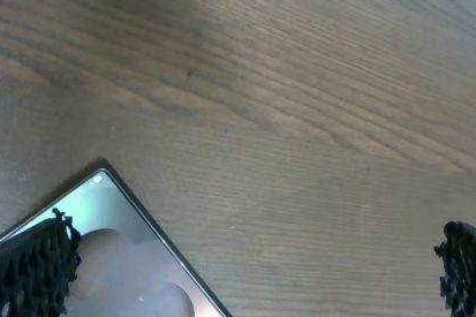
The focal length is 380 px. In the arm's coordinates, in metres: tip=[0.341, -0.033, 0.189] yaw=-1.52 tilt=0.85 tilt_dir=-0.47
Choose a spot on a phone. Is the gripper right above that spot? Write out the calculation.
Phone: pixel (140, 280)
Going straight down, the gripper lands at: (127, 220)
Error right in the picture ≈ 0.012 m
Error up in the picture ≈ -0.039 m
Picture right, in the arm's axes = (cos(yaw), sin(yaw)) = (cos(-1.52), sin(-1.52)) = (0.051, -0.999)
Picture up, in the arm's axes = (-sin(yaw), cos(yaw)) = (0.999, 0.051)
Move = error right · picture right + error up · picture up = 0.012 · (0.051, -0.999) + (-0.039) · (0.999, 0.051) = (-0.038, -0.014) m
Target = tip + move = (0.341, -0.033) + (-0.038, -0.014) = (0.303, -0.047) m
Length of the move = √((-0.038)² + (-0.014)²) = 0.040 m
Lined up (within 0.02 m)? 0.040 ≥ 0.02, so no
